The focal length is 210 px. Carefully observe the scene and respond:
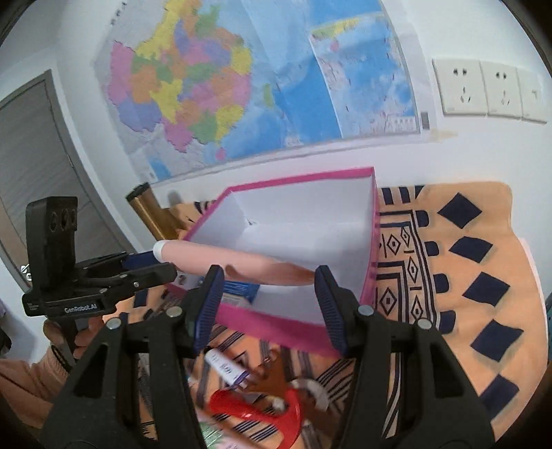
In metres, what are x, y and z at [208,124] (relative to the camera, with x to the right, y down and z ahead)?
(-0.130, -0.204, 0.425)

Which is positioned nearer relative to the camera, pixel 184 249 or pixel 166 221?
pixel 184 249

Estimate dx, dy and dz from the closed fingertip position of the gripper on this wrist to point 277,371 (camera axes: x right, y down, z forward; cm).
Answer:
(1.0, 13.2, 5.9)

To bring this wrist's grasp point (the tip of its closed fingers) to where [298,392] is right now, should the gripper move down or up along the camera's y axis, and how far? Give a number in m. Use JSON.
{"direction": "down", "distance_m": 0.155}

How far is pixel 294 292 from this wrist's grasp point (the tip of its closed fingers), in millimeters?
188

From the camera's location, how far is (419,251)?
0.845ft

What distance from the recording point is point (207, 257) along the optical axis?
0.512 feet

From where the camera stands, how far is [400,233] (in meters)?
0.300

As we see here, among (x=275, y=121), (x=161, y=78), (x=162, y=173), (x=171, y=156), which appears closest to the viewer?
(x=275, y=121)

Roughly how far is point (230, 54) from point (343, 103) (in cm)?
22.1

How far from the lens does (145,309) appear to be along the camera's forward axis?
382 mm

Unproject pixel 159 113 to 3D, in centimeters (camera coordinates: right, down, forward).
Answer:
(-29.1, -27.9, 47.1)

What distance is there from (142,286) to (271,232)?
0.304 m

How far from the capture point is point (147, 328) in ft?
0.209

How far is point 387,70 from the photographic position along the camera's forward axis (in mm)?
211

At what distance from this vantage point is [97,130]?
730 mm

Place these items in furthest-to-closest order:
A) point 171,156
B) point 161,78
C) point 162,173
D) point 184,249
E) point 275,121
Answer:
point 162,173 → point 171,156 → point 161,78 → point 275,121 → point 184,249

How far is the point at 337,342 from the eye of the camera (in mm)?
68

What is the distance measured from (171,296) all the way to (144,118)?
1.666 feet

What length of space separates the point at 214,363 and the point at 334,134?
1.255 feet

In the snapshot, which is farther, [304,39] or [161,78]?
[161,78]

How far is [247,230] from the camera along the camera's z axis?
469 millimetres

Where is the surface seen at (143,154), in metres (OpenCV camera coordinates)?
(-0.436, -0.219, 0.632)

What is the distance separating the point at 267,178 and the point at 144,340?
1.343ft

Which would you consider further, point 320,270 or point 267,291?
point 267,291

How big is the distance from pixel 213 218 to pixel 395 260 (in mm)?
326

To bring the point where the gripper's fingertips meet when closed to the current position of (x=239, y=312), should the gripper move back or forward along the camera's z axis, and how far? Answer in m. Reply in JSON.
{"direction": "forward", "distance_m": 0.060}
